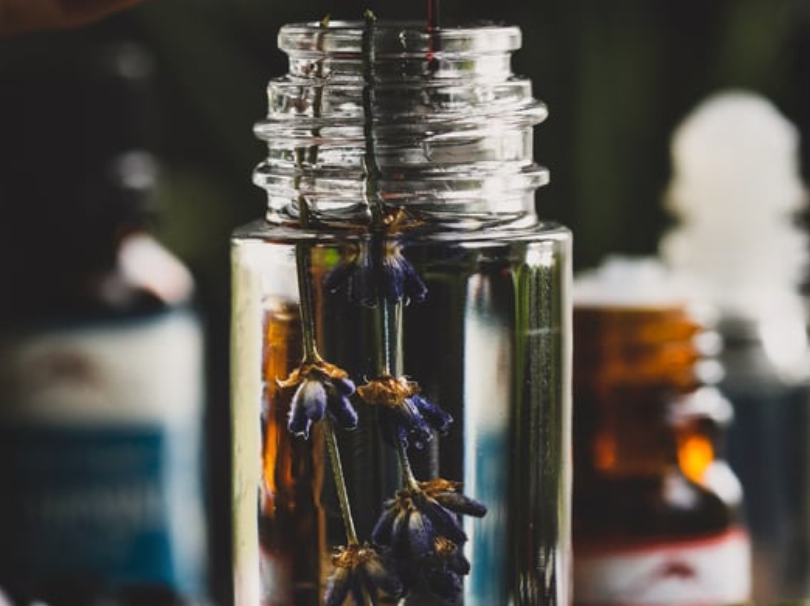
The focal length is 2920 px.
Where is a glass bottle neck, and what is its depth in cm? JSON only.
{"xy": [401, 127], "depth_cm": 24.6}
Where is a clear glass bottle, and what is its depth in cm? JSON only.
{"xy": [394, 482], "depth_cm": 24.6}
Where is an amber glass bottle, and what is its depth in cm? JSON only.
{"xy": [652, 488], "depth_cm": 29.4}
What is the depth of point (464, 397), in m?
0.247
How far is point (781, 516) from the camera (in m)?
0.341
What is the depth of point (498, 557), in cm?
24.9
